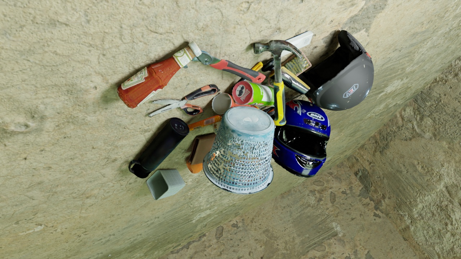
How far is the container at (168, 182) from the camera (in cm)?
128.3
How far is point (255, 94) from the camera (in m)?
1.034
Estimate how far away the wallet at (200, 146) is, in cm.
122.7
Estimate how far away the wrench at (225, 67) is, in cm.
85.2
